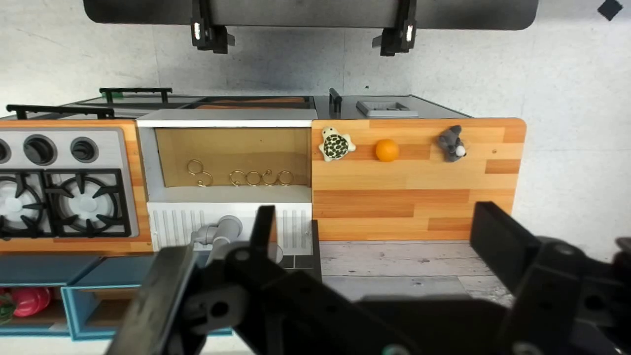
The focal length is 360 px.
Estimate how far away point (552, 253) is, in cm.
11.4
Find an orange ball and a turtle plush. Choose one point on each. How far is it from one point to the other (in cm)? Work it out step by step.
Orange ball: at (386, 150), depth: about 66.1 cm
Turtle plush: at (336, 143), depth: about 67.2 cm
Gap in the image plane: about 9.2 cm
Depth gap = 67.2 - 66.1 = 1.1 cm
Straight-line distance = sqrt(gap in the image plane^2 + depth gap^2) = sqrt(9.2^2 + 1.1^2) = 9.3 cm
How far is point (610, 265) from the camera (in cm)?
11.4
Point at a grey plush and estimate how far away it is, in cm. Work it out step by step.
Position in the image: (451, 143)
Opposite edges: (447, 128), (453, 161)
Span in pixels = sqrt((453 - 447)^2 + (161 - 128)^2) = 34 px
Actual span: about 6.1 cm
Depth = focal length * actual span / span in pixels = 360 * 6.1 / 34 = 64.6 cm
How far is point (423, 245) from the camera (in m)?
0.73
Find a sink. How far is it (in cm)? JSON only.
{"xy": [231, 113], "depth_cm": 75.8}
